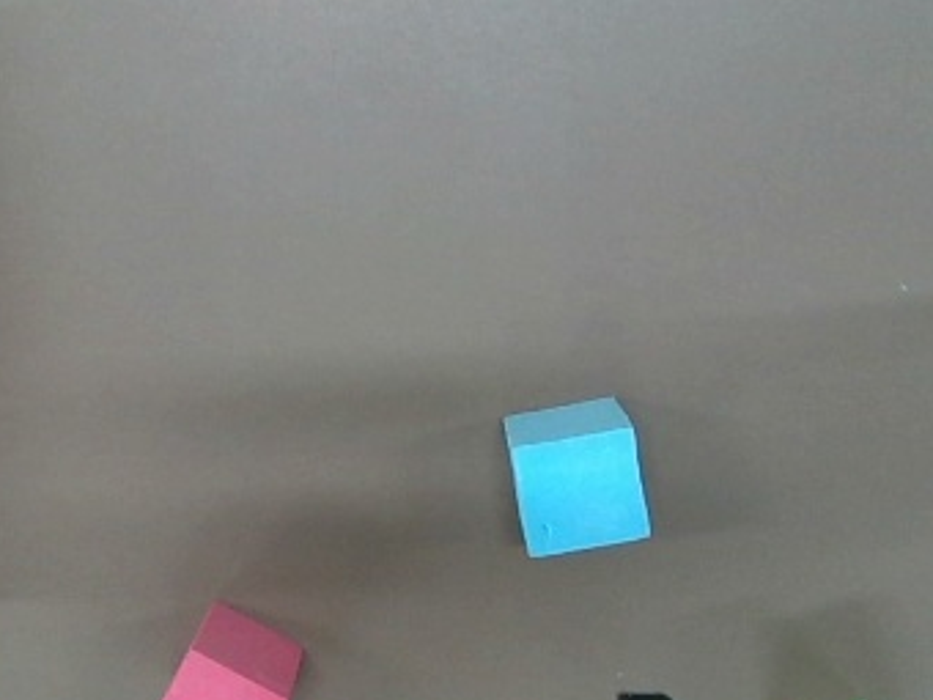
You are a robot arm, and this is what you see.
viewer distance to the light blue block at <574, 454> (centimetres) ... 52.8
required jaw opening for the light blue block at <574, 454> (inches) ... 2.5
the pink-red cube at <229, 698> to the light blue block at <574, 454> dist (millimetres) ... 224
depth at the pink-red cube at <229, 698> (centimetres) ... 56.1
